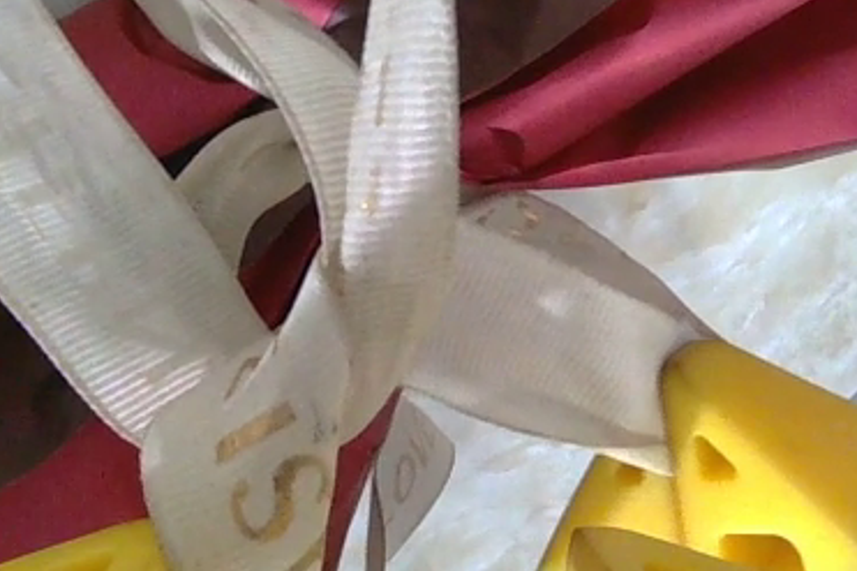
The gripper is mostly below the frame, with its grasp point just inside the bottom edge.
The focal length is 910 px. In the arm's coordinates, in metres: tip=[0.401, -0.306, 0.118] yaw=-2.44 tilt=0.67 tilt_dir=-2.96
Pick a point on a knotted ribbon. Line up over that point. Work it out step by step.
Knotted ribbon: at (340, 253)
Spot straight below the gripper: (47, 104)
Error right in the picture ~ 0.007 m
Error up in the picture ~ 0.028 m (measured parallel to the ground, though from here the point appears below the landing spot)
Picture right, in the arm's axes = (cos(yaw), sin(yaw)) = (cos(-2.44), sin(-2.44)) = (-0.764, -0.645)
Picture up, in the arm's axes = (-sin(yaw), cos(yaw)) = (0.645, -0.764)
Move = error right * picture right + error up * picture up = 0.007 * (-0.764, -0.645) + 0.028 * (0.645, -0.764) = (0.013, -0.026) m
Goal = tip + move = (0.401, -0.306) + (0.013, -0.026) = (0.414, -0.332) m
Distance to move = sqrt(0.013**2 + (-0.026)**2) = 0.029 m
Lined up before moving (within 0.02 m)? 0.029 >= 0.02, so no
